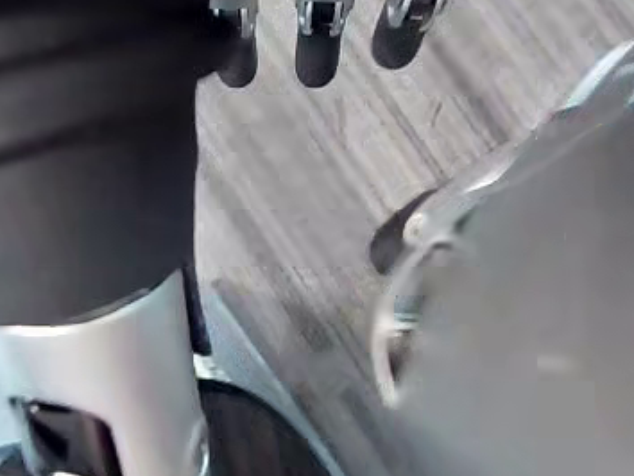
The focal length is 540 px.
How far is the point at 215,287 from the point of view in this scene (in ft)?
2.195

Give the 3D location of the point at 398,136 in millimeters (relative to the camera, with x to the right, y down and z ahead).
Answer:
(87, -111, 602)

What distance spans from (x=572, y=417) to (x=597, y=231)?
47mm

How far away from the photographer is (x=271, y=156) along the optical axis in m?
0.635

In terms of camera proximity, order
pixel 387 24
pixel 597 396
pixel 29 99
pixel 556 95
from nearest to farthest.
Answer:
1. pixel 29 99
2. pixel 597 396
3. pixel 387 24
4. pixel 556 95

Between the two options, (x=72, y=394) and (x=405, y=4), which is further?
(x=405, y=4)

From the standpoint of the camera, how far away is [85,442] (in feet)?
0.203

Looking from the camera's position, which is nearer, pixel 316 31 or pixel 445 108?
pixel 316 31

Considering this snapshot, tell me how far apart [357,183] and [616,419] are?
0.488 metres

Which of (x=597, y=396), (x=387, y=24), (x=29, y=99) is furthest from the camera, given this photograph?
(x=387, y=24)

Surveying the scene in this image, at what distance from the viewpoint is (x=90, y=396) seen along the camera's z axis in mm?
60

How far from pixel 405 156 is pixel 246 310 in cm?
26.1

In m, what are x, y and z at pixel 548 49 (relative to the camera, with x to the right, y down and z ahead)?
(0.226, -0.188, 0.563)

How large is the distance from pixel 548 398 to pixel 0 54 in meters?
0.155

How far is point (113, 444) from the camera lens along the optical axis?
6.4 centimetres

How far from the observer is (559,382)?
154 millimetres

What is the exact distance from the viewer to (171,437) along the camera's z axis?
0.070 meters

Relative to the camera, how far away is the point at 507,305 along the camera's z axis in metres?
0.171

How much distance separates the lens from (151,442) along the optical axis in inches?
2.66

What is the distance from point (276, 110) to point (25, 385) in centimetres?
59.5

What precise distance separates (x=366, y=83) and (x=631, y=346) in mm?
506

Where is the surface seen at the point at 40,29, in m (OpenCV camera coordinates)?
(-0.024, -0.018, 0.043)

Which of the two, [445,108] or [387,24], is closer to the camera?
[387,24]
